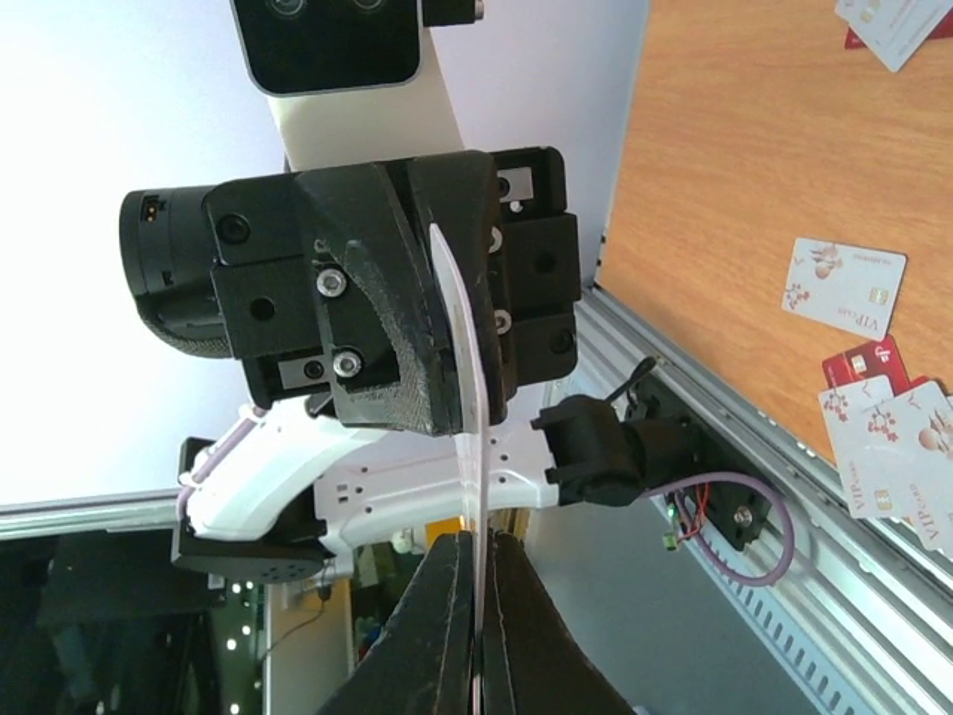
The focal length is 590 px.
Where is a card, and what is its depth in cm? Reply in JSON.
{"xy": [842, 286], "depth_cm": 38.5}
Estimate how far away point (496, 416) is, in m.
0.096
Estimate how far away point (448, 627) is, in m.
0.064
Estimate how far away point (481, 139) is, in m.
0.668
